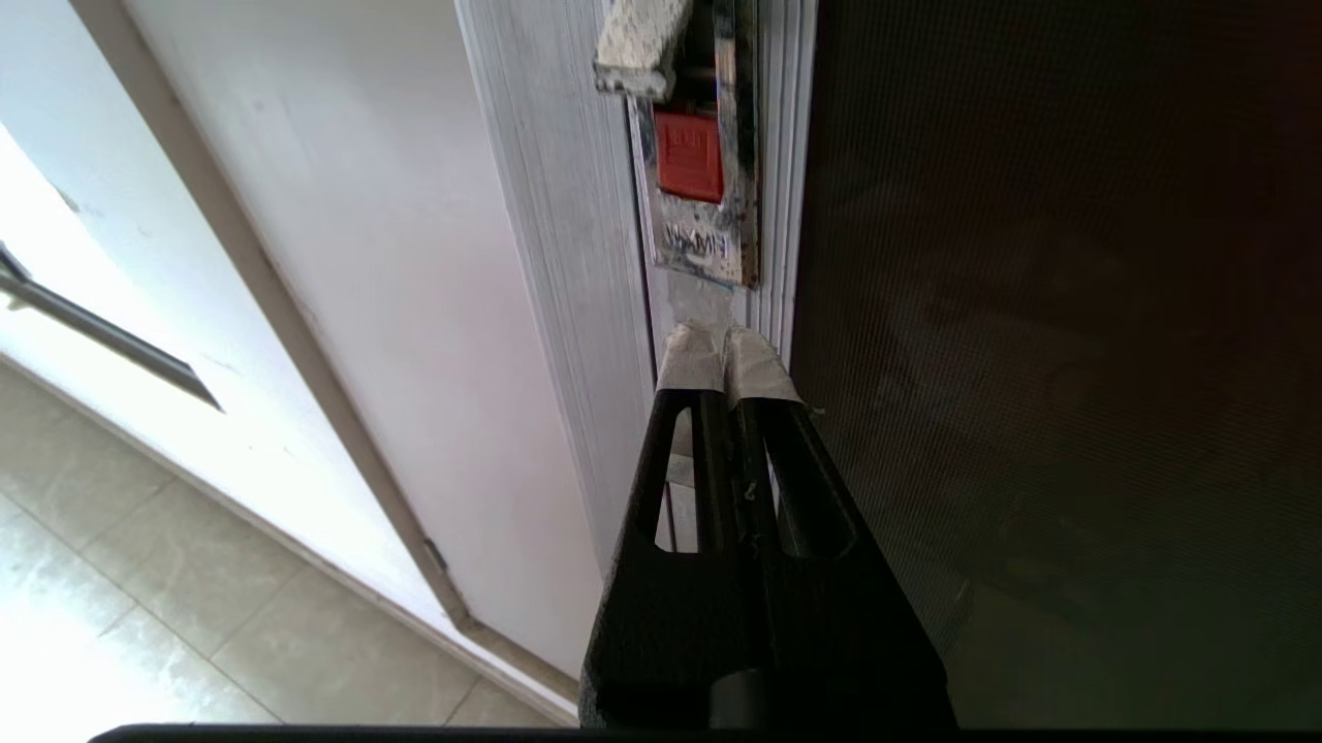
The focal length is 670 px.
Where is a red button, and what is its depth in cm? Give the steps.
Pixel: (686, 132)
Endpoints: (687, 114), (691, 198)
Span in pixels = √((691 − 687)² + (198 − 114)²) = 84 px
Actual span ≈ 1.6 cm
Depth = focal length × actual span / span in pixels = 670 × 1.6 / 84 = 12.8 cm
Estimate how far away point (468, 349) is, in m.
0.693
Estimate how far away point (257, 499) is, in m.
1.613
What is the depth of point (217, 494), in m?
1.821
